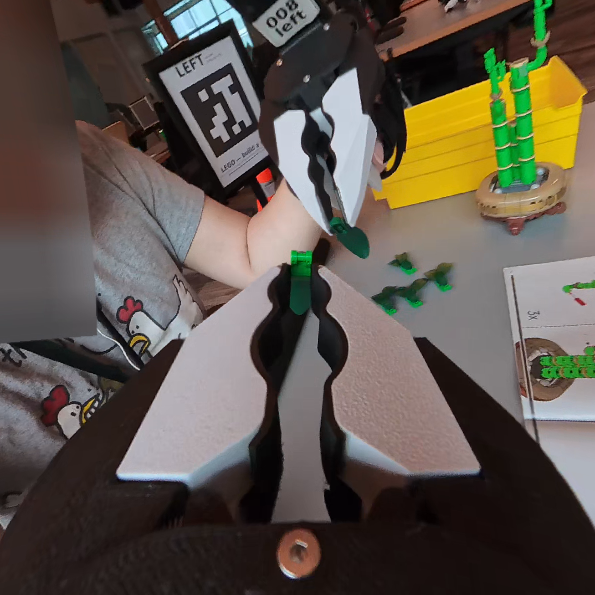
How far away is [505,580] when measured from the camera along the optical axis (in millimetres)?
47

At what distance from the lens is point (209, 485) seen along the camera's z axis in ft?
0.21

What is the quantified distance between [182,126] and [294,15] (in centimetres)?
63.8

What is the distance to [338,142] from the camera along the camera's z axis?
0.698ft

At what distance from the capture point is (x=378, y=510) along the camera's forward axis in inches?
2.28

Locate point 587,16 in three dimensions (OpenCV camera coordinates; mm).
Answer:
(2709, -2625, 3351)

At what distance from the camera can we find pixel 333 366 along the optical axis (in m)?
0.10

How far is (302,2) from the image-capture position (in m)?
0.24

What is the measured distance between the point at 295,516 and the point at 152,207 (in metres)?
0.38

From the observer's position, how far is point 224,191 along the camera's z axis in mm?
903

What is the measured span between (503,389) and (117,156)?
48.6 centimetres

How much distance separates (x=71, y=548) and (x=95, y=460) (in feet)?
0.05

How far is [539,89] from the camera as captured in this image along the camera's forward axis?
0.61 m

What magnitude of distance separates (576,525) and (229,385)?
0.07 meters

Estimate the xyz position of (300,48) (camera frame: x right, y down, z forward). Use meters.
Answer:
(0.003, -0.177, 0.261)

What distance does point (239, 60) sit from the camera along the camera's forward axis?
33.25 inches

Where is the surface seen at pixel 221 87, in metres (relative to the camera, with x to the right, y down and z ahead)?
(-0.169, -0.478, 0.837)
